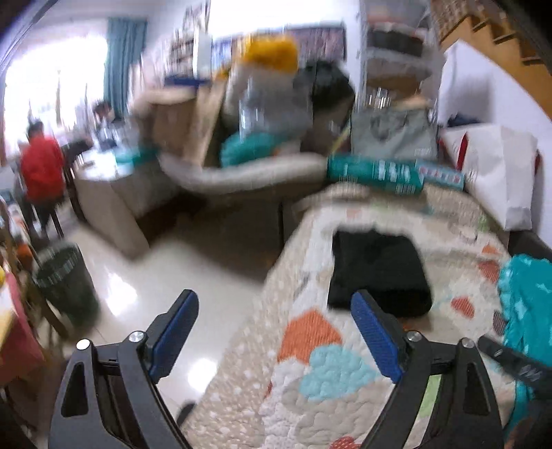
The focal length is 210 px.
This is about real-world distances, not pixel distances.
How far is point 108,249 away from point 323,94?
1.490 metres

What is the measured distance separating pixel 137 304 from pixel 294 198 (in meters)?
0.745

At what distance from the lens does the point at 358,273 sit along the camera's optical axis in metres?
0.305

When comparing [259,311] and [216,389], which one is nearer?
[216,389]

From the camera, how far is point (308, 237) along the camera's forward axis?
0.496 metres

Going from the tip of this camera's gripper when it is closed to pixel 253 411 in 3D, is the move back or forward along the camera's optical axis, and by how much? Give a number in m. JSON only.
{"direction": "forward", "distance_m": 0.053}

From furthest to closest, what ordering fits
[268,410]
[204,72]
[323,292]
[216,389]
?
[204,72]
[323,292]
[216,389]
[268,410]

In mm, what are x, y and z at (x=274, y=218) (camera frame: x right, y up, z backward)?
(-5, 85, -1283)

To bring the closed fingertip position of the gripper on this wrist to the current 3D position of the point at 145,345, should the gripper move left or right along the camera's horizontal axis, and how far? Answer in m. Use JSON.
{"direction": "left", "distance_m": 0.050}

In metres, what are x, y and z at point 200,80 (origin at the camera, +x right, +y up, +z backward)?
(-0.313, 0.639, -0.687)

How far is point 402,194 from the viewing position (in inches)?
23.82

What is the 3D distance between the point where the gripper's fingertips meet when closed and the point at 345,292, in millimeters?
208

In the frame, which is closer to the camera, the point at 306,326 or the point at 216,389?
the point at 216,389

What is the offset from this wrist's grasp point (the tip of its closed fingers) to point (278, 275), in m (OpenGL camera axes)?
(0.007, -0.053, -0.300)

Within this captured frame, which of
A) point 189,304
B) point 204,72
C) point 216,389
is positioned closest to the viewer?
point 189,304

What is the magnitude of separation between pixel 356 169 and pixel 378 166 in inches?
3.39

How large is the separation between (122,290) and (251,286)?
59.8 centimetres

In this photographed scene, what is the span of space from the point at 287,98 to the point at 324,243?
2.273ft

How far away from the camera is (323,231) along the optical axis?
0.503 meters

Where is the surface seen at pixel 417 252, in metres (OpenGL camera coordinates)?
(0.264, -0.037, -0.329)

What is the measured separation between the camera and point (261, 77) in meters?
0.681

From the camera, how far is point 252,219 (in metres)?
1.279

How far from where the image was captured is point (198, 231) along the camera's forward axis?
1.157 metres

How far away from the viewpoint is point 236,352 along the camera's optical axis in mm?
289

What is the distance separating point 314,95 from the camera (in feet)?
2.992

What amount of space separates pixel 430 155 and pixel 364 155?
29.8 centimetres

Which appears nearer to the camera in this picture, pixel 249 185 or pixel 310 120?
pixel 249 185
